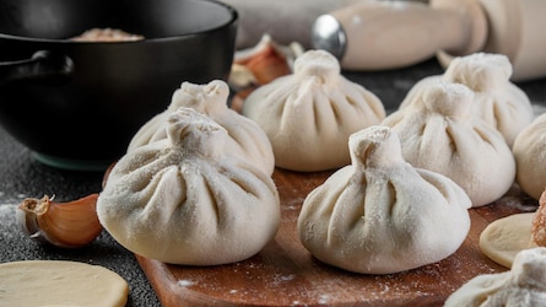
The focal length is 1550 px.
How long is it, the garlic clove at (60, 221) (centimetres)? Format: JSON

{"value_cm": 4.0}

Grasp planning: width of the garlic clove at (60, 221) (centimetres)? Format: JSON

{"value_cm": 2.0}

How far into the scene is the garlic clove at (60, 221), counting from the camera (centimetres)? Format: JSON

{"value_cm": 72.5}

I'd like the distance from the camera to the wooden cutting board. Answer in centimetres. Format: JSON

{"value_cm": 64.9}

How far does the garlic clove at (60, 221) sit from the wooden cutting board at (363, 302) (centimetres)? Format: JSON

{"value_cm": 16.5}

